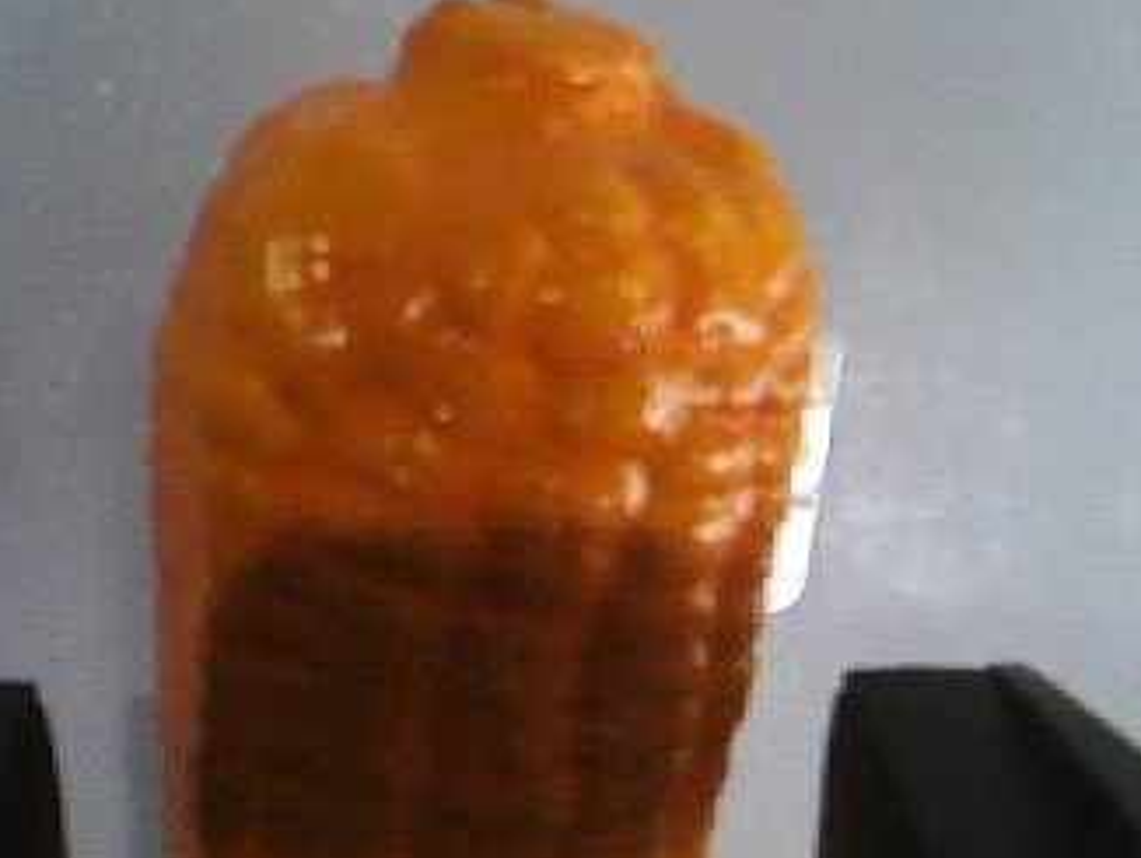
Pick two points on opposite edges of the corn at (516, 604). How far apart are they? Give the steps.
Physical size ~ 4.1 cm
Edge pixels: (159, 604), (757, 604)
Apparent size = 757 - 159 = 598 px
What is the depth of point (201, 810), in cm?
11.9
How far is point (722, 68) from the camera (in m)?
0.147
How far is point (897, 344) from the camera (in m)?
0.154
